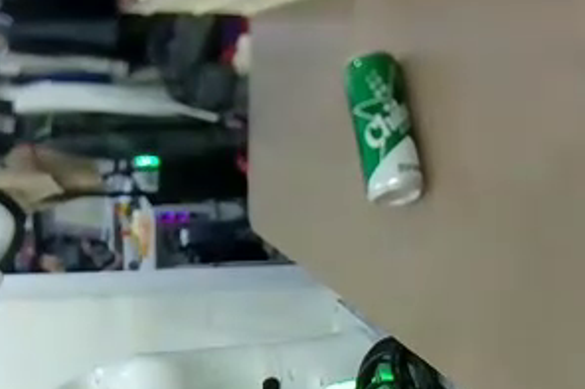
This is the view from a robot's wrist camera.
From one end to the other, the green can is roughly 14.3 cm.
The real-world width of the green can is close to 5.0 cm.
